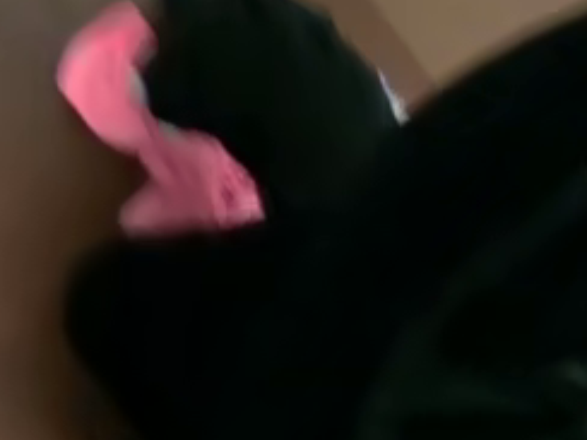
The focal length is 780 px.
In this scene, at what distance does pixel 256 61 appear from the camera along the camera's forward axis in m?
0.707

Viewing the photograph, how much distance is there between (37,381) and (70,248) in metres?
0.118

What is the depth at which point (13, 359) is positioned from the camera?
1.715 feet

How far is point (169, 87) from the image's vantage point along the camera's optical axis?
68.2 centimetres

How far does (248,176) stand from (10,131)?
0.211m

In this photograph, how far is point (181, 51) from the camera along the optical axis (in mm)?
691

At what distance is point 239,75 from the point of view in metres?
0.699

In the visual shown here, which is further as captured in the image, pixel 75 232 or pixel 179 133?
pixel 179 133

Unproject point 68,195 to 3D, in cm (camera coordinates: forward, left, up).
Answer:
(62.4, 18.4, 2.0)

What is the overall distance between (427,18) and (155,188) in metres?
0.517

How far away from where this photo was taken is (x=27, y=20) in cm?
69.4

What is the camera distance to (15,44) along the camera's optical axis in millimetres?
671

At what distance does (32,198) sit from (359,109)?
314mm

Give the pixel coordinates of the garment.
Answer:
(520,316)

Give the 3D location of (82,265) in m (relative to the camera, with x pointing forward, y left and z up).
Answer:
(0.598, 0.166, -0.035)

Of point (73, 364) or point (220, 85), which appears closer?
point (73, 364)

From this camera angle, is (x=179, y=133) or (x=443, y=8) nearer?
(x=179, y=133)

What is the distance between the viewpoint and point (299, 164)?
70.2 cm
